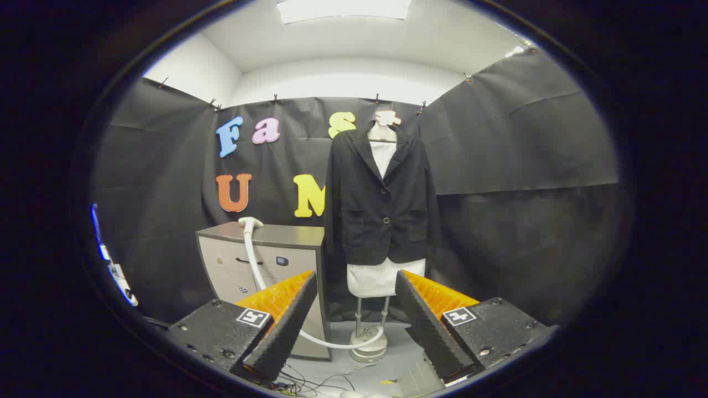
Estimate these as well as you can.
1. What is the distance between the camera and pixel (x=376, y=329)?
Around 800 mm.
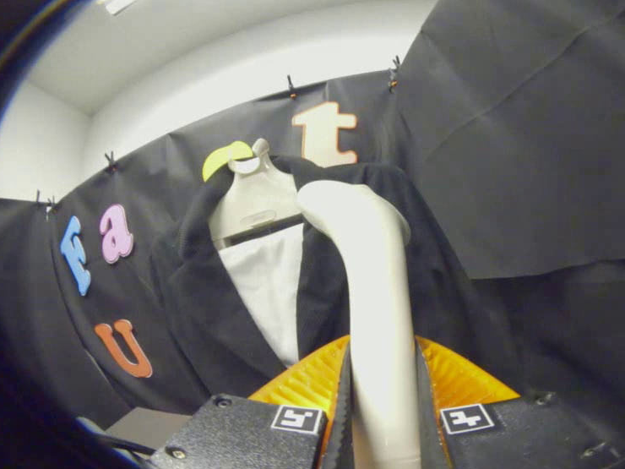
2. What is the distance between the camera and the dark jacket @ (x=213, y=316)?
Around 282 mm.
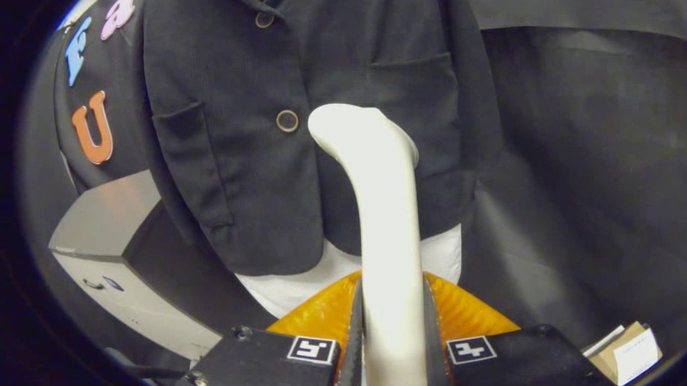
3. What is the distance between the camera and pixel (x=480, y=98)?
Around 254 mm.
